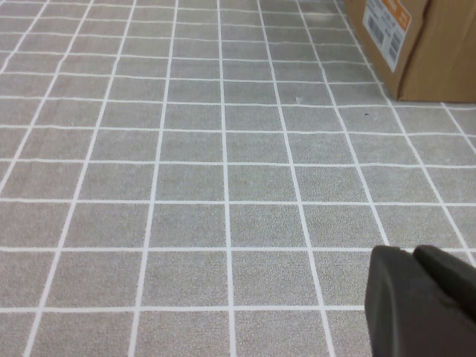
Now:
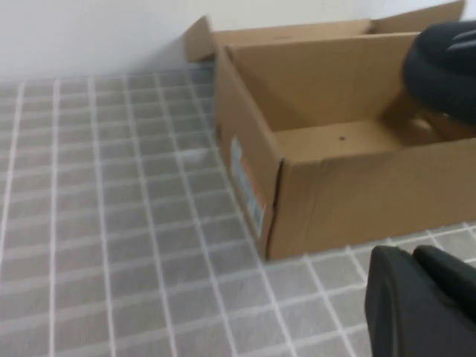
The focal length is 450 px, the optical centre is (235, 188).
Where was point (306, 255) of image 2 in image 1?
[443, 104]
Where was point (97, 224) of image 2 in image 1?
[214, 50]
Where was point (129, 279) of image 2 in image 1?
[243, 91]
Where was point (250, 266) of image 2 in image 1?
[377, 102]
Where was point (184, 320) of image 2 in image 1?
[301, 128]
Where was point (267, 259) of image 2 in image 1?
[398, 99]
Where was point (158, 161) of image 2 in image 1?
[280, 16]
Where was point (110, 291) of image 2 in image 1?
[224, 97]
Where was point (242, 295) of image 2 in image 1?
[367, 121]
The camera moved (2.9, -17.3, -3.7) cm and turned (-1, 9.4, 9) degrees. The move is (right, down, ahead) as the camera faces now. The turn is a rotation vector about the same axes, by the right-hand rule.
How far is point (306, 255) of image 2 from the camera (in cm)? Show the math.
Match in image 1: (443, 104)
Lens distortion: small
Corrected for the turn = (443, 104) rotated by (1, -9.4, -9) degrees = (345, 77)
Shift in y = 77 - 255 = -178 px
Pixels from centre = 77 - 188 = -111 px
Depth = (focal length × move down - pixels from centre × move ahead) / shift = (450 × (-17.3) - (-111) × (-3.7)) / (-178) = (-7785 - 410.7) / (-178) = -8195.7 / (-178) = 46.0 cm
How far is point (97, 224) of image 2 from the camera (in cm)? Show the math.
Match in image 1: (214, 50)
Lens distortion: small
Corrected for the turn = (214, 50) rotated by (1, -9.4, -9) degrees = (116, 49)
Shift in y = 49 - 224 = -175 px
Pixels from centre = 49 - 188 = -139 px
Depth = (focal length × move down - pixels from centre × move ahead) / shift = (450 × (-17.3) - (-139) × (-3.7)) / (-175) = (-7785 - 514.3) / (-175) = -8299.3 / (-175) = 47.4 cm
